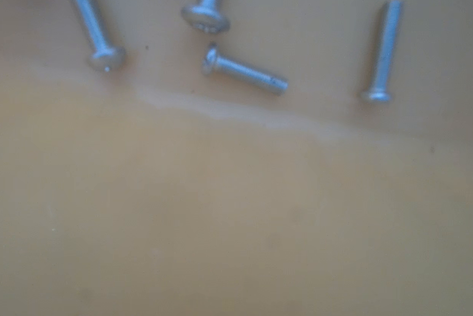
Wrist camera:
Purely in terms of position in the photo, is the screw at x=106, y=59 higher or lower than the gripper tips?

higher

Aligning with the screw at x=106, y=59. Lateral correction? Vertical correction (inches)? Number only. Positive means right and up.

(-1.3, 2.9)

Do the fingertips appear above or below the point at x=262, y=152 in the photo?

below

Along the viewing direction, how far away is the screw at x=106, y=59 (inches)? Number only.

2.8

